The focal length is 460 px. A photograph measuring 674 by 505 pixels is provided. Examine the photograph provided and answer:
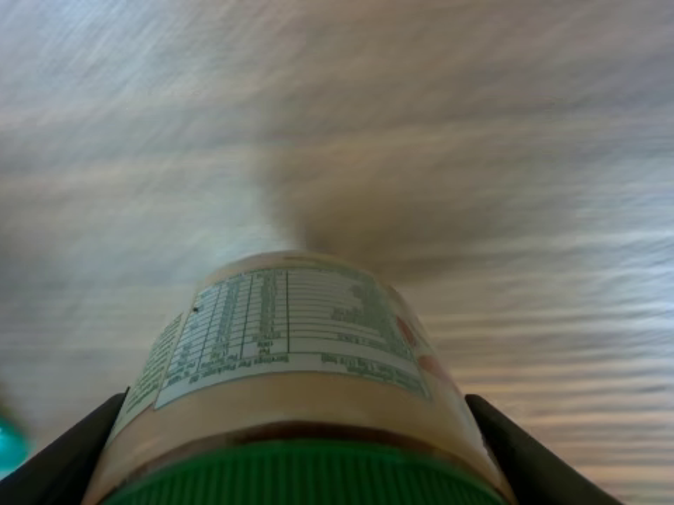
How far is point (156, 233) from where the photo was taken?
0.146 m

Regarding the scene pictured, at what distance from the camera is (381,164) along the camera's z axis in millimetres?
125

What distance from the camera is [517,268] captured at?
5.45 inches

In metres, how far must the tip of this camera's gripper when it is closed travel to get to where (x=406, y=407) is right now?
0.038

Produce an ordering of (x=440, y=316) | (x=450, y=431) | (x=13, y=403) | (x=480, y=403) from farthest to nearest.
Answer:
1. (x=13, y=403)
2. (x=440, y=316)
3. (x=480, y=403)
4. (x=450, y=431)

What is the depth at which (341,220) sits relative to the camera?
13.6cm

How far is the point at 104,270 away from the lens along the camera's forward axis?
0.515 feet

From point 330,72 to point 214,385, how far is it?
82 mm

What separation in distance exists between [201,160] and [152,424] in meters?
0.086

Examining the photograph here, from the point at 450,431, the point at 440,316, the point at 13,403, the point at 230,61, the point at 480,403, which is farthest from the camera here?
the point at 13,403

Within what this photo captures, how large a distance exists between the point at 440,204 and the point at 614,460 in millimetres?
130

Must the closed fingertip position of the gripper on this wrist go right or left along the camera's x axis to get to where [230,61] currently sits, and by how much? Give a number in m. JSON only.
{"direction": "left", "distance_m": 0.019}

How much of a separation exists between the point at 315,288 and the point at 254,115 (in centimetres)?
5.8

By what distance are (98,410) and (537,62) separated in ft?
0.387

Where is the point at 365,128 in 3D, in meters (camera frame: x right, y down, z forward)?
(0.007, -0.032, 0.120)

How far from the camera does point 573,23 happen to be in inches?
4.04

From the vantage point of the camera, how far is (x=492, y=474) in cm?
6.3

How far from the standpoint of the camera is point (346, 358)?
68 mm

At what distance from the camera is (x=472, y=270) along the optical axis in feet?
0.460

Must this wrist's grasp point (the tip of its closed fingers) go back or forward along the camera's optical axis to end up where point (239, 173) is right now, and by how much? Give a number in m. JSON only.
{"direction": "forward", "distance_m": 0.036}

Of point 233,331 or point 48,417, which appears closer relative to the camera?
point 233,331

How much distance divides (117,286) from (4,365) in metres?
0.088

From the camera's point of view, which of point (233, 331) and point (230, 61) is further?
point (230, 61)

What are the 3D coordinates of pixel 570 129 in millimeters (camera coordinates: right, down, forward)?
(57, -30, 115)

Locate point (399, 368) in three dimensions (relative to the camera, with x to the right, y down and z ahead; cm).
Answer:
(1.0, 1.8, 7.1)

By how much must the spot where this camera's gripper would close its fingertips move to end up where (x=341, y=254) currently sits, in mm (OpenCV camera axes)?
(9, -34, 48)
